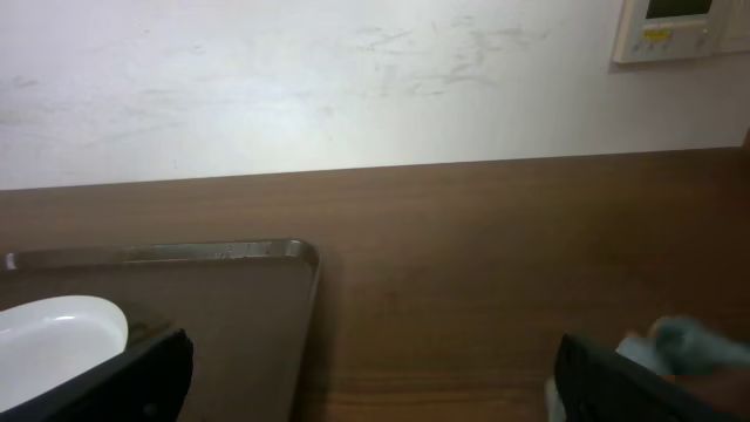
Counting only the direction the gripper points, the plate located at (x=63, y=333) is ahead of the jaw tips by 18.9 cm.
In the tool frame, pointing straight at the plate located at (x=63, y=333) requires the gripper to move down.
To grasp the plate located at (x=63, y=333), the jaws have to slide left.
